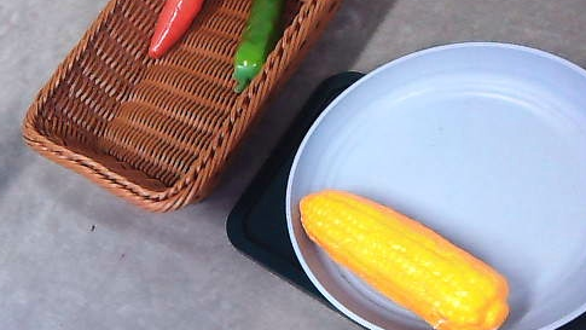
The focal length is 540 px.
The corn width? No need to be exact. Use a full sentence.
Answer: To fit around the corn, the fingers should spread 4 centimetres.
Please, the length of the corn? No need to be exact. Use a full sentence.
Answer: The estimate for the length of the corn is 13 centimetres.
At what distance from the camera does the corn appear? No need to be exact. Use a full sentence.
Answer: Seen from the camera, the corn lies at a depth of 29 centimetres.
How far back from the lens is the basket? No need to be exact. Use a full sentence.
Answer: From the lens, the basket is about 46 centimetres away.
